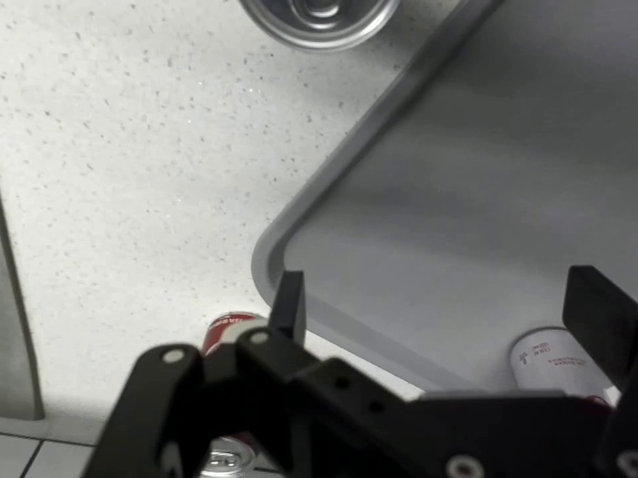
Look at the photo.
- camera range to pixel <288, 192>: 31 cm
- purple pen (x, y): purple pen not found
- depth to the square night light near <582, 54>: not in frame
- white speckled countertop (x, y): <167, 166>
